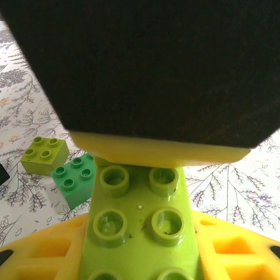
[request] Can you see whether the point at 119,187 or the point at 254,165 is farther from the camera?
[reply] the point at 254,165
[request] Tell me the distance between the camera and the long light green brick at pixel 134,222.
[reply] 6.6 centimeters
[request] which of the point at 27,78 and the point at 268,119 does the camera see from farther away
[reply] the point at 27,78
